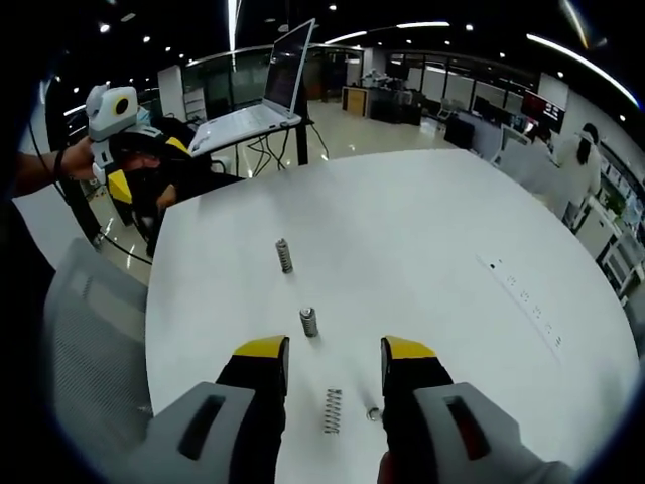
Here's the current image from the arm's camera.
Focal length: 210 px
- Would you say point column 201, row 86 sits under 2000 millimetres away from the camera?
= No
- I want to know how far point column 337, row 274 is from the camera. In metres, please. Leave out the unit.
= 0.304
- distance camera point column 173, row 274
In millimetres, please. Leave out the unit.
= 294
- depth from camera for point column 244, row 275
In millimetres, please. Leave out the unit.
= 299
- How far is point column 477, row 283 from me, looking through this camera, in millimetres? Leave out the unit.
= 287
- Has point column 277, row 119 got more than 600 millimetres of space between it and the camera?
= No
